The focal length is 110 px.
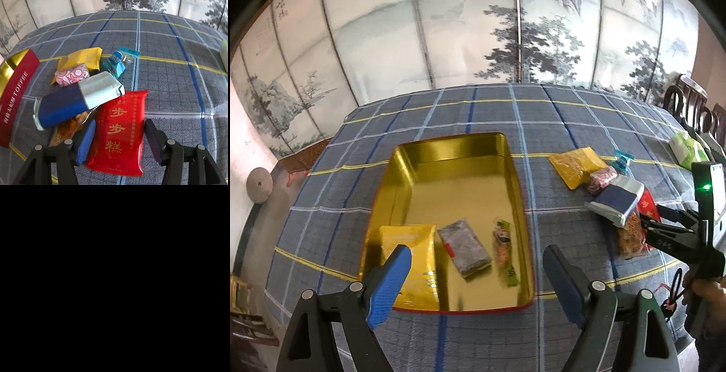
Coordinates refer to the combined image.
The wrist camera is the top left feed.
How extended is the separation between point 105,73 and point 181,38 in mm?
233

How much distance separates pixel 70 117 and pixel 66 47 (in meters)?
0.209

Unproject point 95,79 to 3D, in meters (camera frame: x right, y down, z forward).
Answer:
(-0.023, -0.017, 0.134)

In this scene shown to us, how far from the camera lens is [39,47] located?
0.933ft

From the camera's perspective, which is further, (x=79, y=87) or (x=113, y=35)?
(x=113, y=35)

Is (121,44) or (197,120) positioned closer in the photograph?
(197,120)

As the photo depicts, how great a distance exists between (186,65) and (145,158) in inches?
6.91

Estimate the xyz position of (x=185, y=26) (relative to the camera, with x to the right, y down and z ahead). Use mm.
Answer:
(255, -240, 270)

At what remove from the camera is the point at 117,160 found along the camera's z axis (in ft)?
0.301

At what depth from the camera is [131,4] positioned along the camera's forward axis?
2.142 feet

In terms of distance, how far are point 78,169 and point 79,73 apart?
0.123 m

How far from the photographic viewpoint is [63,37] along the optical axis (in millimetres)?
283

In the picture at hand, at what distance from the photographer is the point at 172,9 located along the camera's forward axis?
623mm

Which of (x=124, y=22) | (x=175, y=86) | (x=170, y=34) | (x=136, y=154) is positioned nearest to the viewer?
(x=136, y=154)

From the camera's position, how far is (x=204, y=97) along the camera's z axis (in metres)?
0.125

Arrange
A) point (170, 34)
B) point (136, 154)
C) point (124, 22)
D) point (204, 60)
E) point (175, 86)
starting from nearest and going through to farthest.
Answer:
point (136, 154) → point (175, 86) → point (204, 60) → point (170, 34) → point (124, 22)

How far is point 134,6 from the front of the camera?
0.662m

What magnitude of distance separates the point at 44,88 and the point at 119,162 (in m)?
0.177

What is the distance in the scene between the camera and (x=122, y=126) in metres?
0.110

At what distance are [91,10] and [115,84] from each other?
0.979m

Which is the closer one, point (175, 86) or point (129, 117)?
point (129, 117)

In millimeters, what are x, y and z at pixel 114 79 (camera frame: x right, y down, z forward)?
(0, -16, 130)

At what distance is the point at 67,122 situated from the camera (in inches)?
4.72
